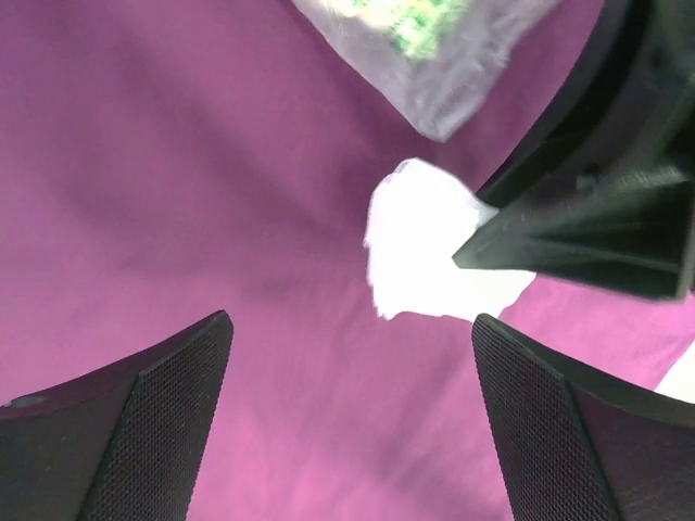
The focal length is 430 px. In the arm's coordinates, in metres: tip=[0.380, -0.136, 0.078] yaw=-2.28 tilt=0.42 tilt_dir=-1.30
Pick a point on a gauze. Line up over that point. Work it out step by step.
Gauze: pixel (425, 255)
Going straight down, the gripper lands at: (320, 243)
Gap right in the picture ≈ 0.037 m
Gap up in the picture ≈ 0.009 m, ignoring height (the point only appears below the landing spot because of the viewpoint)
Picture right, in the arm's axes = (cos(yaw), sin(yaw)) = (cos(-2.28), sin(-2.28)) = (-0.651, -0.759)
Picture up, in the arm's axes = (-sin(yaw), cos(yaw)) = (0.759, -0.651)
Move = gap right × picture right + gap up × picture up = 0.037 × (-0.651, -0.759) + 0.009 × (0.759, -0.651) = (-0.017, -0.034) m
Goal = tip + move = (0.380, -0.136) + (-0.017, -0.034) = (0.363, -0.170) m
Distance to move = √((-0.017)² + (-0.034)²) = 0.038 m
Lined up before the move (within 0.02 m)? 0.038 ≥ 0.02, so no
